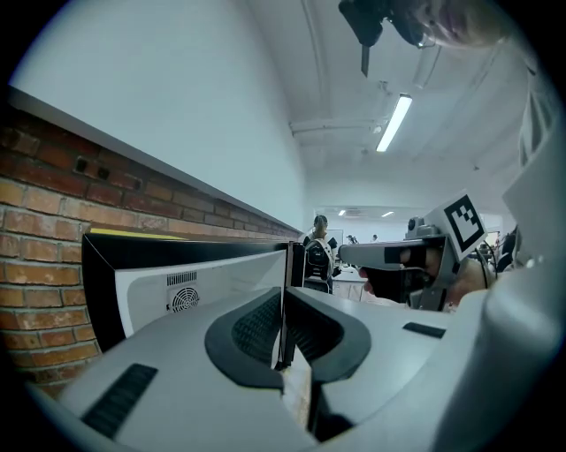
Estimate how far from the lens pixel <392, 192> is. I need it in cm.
Approximately 256.6 cm
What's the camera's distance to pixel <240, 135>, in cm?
Approximately 60.9 cm
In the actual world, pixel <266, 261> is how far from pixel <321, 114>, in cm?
Approximately 228.7 cm
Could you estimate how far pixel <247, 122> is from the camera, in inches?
Approximately 25.7 in
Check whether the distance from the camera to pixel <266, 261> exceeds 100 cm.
Nope
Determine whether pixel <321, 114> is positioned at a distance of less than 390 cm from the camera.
Yep
